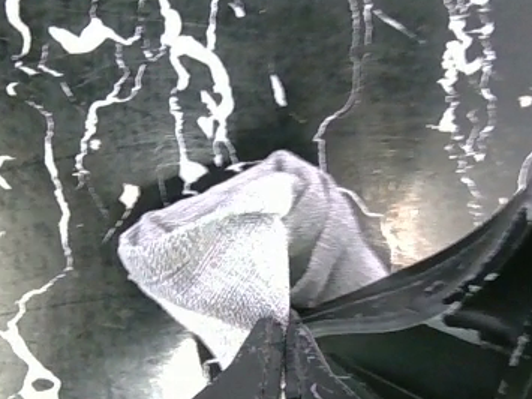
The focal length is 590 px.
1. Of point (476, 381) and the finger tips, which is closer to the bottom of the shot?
Point (476, 381).
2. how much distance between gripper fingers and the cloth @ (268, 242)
1.0 inches.
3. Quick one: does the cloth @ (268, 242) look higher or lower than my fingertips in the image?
Higher.
